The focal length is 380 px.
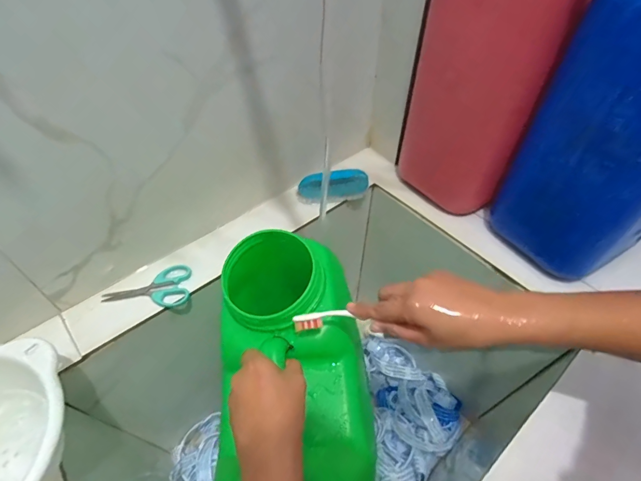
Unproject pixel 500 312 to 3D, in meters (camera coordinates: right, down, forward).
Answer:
(0.160, 0.064, 0.340)

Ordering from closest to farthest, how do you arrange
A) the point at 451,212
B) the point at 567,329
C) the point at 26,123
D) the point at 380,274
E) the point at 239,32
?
the point at 567,329 < the point at 26,123 < the point at 239,32 < the point at 451,212 < the point at 380,274

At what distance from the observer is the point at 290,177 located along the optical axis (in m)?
0.67

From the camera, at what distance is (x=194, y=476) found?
2.380ft

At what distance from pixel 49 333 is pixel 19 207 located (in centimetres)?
18.7

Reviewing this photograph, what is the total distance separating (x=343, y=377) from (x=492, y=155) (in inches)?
13.49

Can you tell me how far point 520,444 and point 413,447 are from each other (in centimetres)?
34.7

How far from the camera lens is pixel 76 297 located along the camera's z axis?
1.763 ft

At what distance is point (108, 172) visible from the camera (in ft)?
1.48

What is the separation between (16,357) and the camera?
1.341 feet

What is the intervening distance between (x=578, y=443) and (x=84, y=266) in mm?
655

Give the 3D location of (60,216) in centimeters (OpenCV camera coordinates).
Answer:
(-31.3, -2.9, 45.9)

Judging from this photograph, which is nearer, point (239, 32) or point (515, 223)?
point (239, 32)

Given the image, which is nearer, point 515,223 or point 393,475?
point 515,223

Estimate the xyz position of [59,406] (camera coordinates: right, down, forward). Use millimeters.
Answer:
(-261, 166, 381)

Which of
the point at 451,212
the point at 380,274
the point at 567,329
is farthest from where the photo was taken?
the point at 380,274

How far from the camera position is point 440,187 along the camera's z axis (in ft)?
2.00

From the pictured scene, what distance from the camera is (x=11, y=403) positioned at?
0.44m

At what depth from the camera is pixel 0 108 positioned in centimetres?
35.5

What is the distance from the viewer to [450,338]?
34.7cm

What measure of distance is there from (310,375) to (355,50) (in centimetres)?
50.9

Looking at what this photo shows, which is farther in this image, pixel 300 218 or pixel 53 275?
pixel 300 218

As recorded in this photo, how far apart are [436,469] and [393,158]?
0.62 meters
